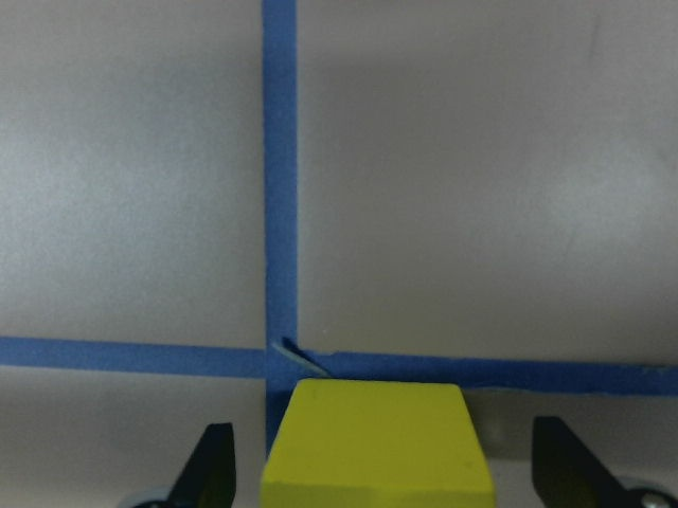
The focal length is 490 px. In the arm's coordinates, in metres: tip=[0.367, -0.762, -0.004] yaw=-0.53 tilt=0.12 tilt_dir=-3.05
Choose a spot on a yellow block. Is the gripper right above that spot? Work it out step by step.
Yellow block: at (378, 442)
Where the gripper would land: (380, 425)
Error right in the image ~ 0.000 m
Error up in the image ~ 0.013 m (measured in the arm's xy plane; from this camera angle, the point appears below the landing spot)
Image right, in the arm's axes = (cos(yaw), sin(yaw)) = (cos(-0.53), sin(-0.53)) = (0.863, -0.506)
Image up, in the arm's axes = (-sin(yaw), cos(yaw)) = (0.506, 0.863)
Move = error right * image right + error up * image up = 0.000 * (0.863, -0.506) + 0.013 * (0.506, 0.863) = (0.007, 0.011) m
Goal = tip + move = (0.367, -0.762) + (0.007, 0.011) = (0.374, -0.751) m
Distance to move = sqrt(0.007**2 + 0.011**2) = 0.013 m
Lined up (within 0.02 m)? 0.013 < 0.02, so yes
